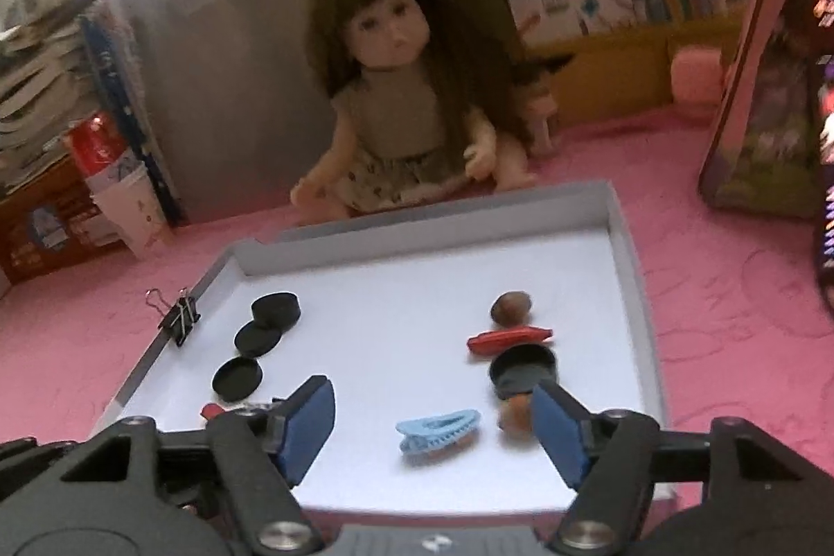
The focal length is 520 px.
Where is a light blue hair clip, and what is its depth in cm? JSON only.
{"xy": [427, 435], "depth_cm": 22.5}
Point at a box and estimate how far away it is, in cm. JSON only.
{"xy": [49, 226], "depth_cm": 59.9}
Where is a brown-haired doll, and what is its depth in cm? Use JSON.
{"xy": [415, 79], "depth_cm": 40.6}
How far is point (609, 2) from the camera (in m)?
0.420
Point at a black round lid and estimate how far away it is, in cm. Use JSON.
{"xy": [237, 379], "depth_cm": 30.1}
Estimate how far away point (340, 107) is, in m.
0.444
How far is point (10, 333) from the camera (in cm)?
49.8
